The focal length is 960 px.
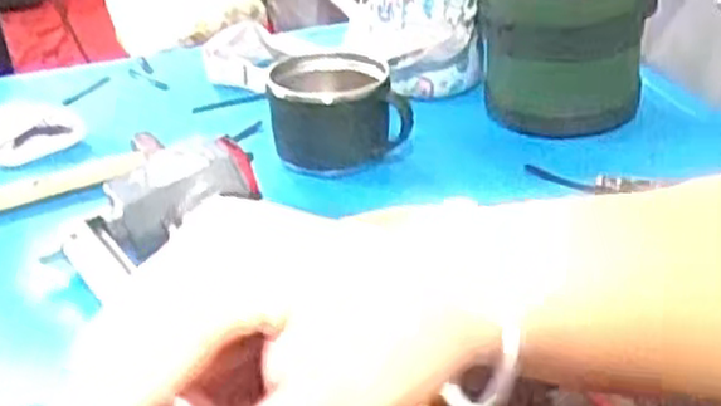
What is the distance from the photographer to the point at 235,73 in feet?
3.36

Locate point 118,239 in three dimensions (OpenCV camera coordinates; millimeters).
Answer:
(-182, 28, 724)

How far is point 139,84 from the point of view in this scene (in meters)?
1.08

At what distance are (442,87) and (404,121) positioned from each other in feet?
0.54

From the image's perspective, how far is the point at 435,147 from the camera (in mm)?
906

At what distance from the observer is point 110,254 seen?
0.70 meters

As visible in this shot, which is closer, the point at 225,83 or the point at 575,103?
the point at 575,103

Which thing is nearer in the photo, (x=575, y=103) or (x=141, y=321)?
(x=141, y=321)

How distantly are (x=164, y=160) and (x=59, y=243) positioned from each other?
0.439ft

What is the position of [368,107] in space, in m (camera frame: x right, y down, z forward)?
(0.006, -0.082, 0.833)

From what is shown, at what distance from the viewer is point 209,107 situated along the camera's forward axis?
3.313 feet

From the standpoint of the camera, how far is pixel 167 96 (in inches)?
41.48

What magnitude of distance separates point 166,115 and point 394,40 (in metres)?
0.25

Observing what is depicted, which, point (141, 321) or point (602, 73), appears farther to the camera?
point (602, 73)

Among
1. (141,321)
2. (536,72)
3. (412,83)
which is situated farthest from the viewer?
(412,83)

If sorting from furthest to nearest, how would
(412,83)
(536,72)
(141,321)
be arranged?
1. (412,83)
2. (536,72)
3. (141,321)

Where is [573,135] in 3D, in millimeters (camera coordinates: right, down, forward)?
(197, -63, 894)

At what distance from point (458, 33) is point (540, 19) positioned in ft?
0.42

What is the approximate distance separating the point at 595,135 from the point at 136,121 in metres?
0.48

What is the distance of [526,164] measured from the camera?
855 millimetres

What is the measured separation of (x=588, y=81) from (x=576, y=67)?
2.4cm

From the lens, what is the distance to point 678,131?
89.3 cm

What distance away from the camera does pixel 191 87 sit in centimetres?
104.4
